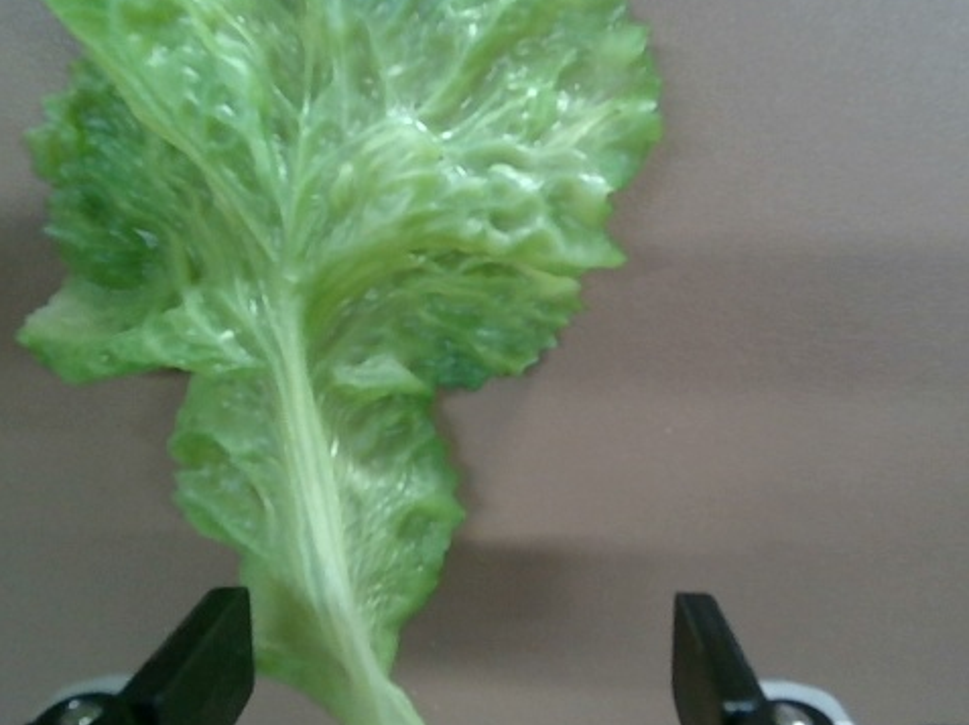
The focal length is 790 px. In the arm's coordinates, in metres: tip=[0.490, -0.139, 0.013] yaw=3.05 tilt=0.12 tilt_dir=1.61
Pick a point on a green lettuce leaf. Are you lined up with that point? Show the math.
Green lettuce leaf: pixel (346, 128)
Where the gripper would land: (472, 570)
Gap right in the image ≈ -0.019 m
Gap up in the image ≈ 0.099 m
Image right, in the arm's axes = (cos(yaw), sin(yaw)) = (cos(3.05), sin(3.05)) = (-0.996, 0.091)
Image up, in the arm's axes = (-sin(yaw), cos(yaw)) = (-0.091, -0.996)
Move = gap right * image right + gap up * image up = -0.019 * (-0.996, 0.091) + 0.099 * (-0.091, -0.996) = (0.010, -0.100) m
Goal = tip + move = (0.490, -0.139) + (0.010, -0.100) = (0.500, -0.239) m
Distance to move = sqrt(0.010^2 + (-0.100)^2) = 0.100 m
Lined up (within 0.02 m)? 0.100 >= 0.02, so no
